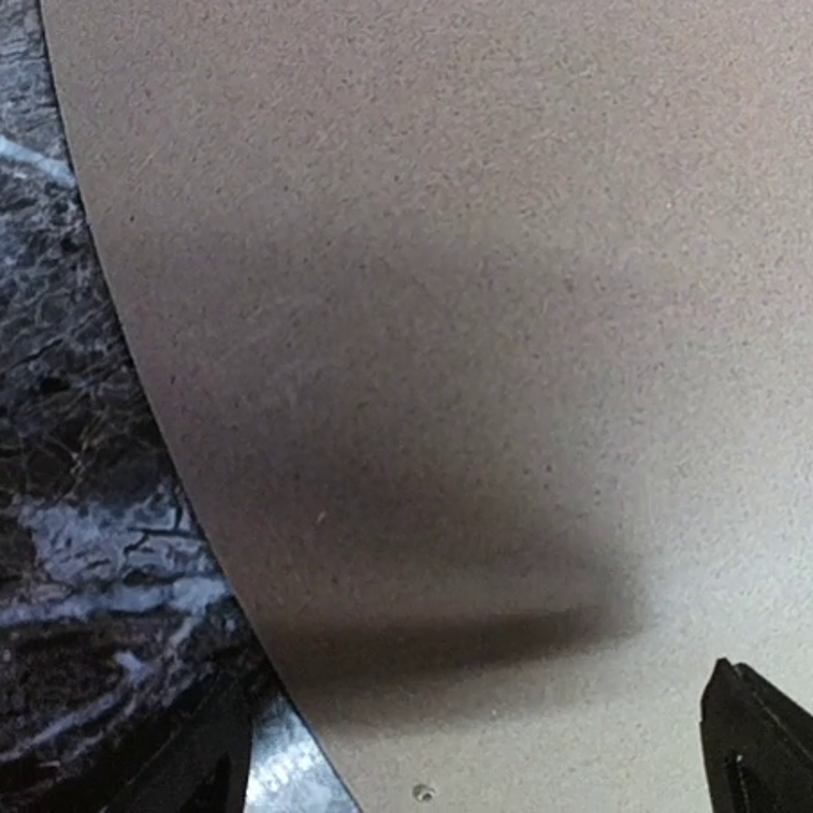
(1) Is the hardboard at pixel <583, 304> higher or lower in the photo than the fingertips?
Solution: Higher.
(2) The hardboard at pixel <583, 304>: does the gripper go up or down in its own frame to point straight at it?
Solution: Up.
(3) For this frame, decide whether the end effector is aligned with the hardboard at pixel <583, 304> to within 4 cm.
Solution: Nope.
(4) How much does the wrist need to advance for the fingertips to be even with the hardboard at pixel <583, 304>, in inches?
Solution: 1.8 in.
